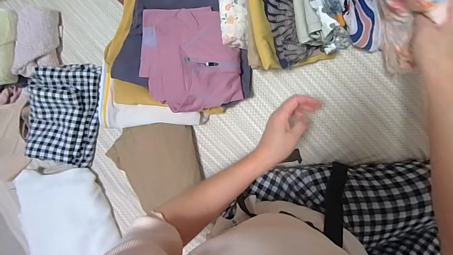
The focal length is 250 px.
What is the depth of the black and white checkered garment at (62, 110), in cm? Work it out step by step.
Endpoints: (73, 64), (74, 166)
Actual span: about 24.5 cm
Apparent span = sqrt((74 - 73)^2 + (166 - 64)^2) = 102 px
Depth = focal length * actual span / apparent span = 250 * 24.5 / 102 = 60.0 cm
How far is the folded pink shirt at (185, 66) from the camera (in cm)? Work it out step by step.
Endpoints: (191, 9), (191, 111)
Actual span: about 20.9 cm
Apparent span = 111 - 9 = 102 px
Depth = focal length * actual span / apparent span = 250 * 20.9 / 102 = 51.2 cm
